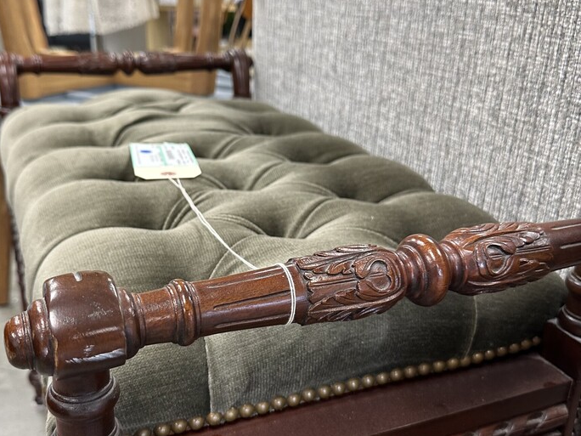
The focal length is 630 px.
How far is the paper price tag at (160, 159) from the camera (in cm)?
73.5
